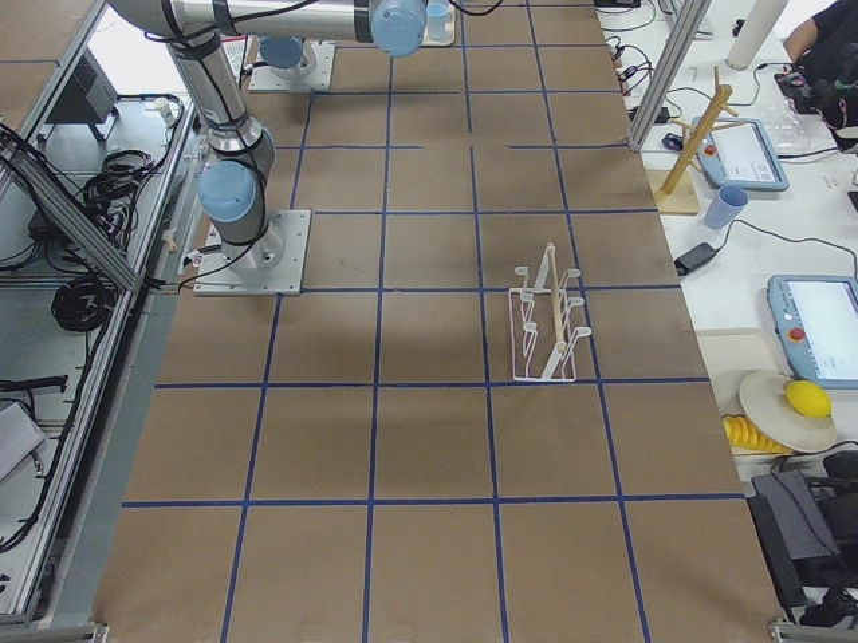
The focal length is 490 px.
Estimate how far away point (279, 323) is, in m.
1.140
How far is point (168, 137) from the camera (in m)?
2.406
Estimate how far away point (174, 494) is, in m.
0.955
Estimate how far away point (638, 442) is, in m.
0.999
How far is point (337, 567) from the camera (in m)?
0.891
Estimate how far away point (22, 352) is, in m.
1.835
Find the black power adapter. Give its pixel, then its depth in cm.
(704, 252), 130.3 cm
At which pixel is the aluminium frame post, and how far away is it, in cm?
(688, 27), 110.0 cm
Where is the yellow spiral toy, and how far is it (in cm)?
(740, 433), 104.2 cm
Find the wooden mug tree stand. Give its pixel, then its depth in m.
(675, 189), 1.407 m
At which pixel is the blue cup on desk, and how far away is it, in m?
(729, 200), 1.310 m
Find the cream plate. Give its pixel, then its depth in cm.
(764, 399), 108.8 cm
